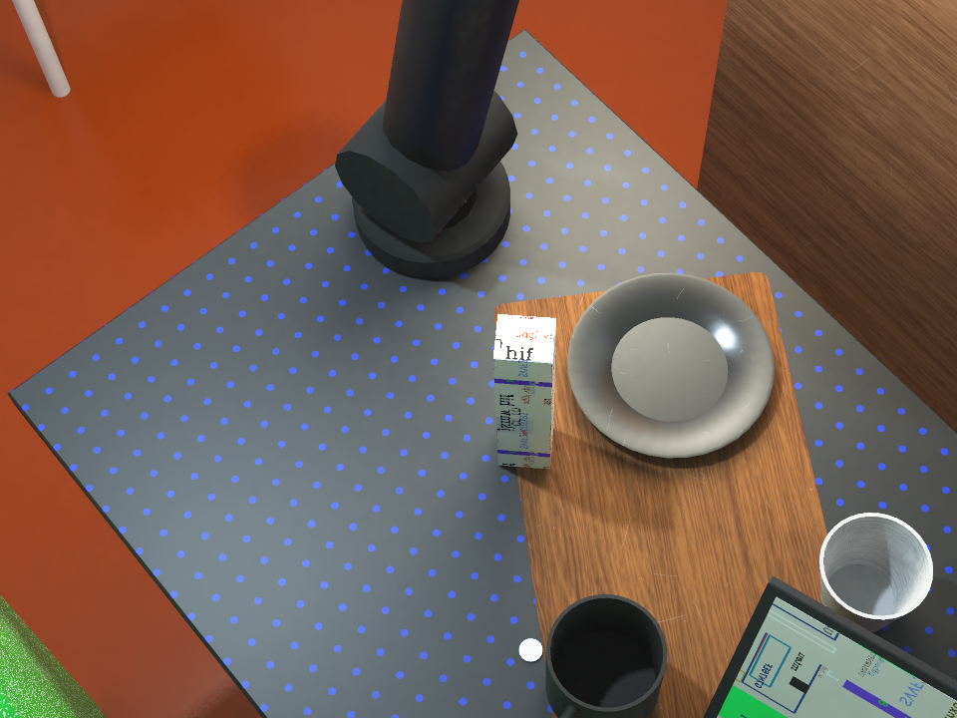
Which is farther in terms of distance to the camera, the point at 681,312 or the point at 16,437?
the point at 16,437

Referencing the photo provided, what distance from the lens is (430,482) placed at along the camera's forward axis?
1428 mm

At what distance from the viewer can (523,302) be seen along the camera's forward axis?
150.0 centimetres

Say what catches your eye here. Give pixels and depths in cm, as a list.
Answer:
- coin (530, 650): 135.9 cm
- box (524, 390): 129.4 cm

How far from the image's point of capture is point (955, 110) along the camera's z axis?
170.4 cm

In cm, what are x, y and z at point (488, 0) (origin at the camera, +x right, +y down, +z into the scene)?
(0.7, -24.4, 115.7)

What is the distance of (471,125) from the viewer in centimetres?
134.2

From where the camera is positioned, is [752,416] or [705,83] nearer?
[752,416]

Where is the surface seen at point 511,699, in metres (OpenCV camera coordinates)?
(0.026, 0.269, 1.344)

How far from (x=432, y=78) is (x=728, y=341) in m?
0.38

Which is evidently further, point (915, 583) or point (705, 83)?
point (705, 83)

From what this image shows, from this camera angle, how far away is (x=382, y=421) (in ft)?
4.77

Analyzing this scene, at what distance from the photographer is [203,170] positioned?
249.9cm

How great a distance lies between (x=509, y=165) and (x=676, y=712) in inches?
20.75

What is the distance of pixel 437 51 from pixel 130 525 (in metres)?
0.49

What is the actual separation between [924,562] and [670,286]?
33.4cm

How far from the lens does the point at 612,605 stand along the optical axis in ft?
4.27

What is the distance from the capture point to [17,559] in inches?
88.08
